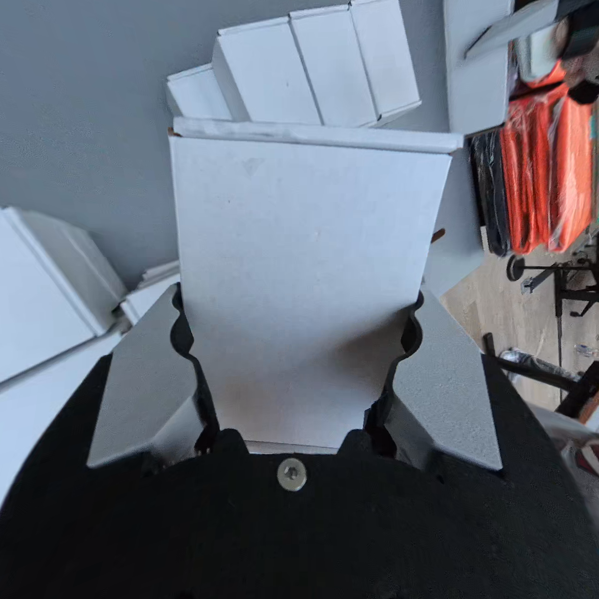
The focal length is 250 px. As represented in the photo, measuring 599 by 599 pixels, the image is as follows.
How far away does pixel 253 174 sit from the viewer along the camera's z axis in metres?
0.09

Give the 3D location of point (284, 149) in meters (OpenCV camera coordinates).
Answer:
(-0.005, -0.053, 0.089)

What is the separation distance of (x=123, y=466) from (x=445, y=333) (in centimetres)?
10.1

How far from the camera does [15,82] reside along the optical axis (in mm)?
306

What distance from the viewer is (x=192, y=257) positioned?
105mm

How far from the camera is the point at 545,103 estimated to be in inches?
20.31

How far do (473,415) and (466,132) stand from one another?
0.39 m

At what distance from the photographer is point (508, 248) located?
69.3cm

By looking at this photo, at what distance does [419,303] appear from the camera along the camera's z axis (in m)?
0.11

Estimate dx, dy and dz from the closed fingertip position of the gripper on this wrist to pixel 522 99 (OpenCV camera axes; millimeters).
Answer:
(490, -425, 399)

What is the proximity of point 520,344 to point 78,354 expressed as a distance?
3.30m

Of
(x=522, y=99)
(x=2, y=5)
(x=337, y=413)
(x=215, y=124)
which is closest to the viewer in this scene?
(x=215, y=124)

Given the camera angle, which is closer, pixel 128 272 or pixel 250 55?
pixel 250 55

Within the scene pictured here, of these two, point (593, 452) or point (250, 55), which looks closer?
point (250, 55)

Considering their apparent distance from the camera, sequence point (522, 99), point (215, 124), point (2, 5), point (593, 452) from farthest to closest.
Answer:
point (522, 99) → point (593, 452) → point (2, 5) → point (215, 124)

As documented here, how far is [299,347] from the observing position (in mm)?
121

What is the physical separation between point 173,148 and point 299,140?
0.04m

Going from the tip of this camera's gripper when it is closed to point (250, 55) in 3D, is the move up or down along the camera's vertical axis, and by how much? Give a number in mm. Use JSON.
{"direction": "up", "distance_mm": 297}

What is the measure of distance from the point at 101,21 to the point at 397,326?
20.92 inches

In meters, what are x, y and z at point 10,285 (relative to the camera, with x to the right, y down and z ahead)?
(-0.205, -0.010, 0.178)

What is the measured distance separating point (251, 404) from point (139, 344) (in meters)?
0.07

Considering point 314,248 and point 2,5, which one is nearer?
point 314,248

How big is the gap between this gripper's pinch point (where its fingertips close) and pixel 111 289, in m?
0.27

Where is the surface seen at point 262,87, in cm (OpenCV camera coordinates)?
(-4.9, -28.0, 33.3)

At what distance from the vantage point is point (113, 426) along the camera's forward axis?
0.206 ft

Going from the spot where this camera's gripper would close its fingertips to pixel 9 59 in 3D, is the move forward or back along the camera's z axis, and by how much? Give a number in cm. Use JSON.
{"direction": "forward", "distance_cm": 14.8}

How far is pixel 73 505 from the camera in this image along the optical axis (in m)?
0.05
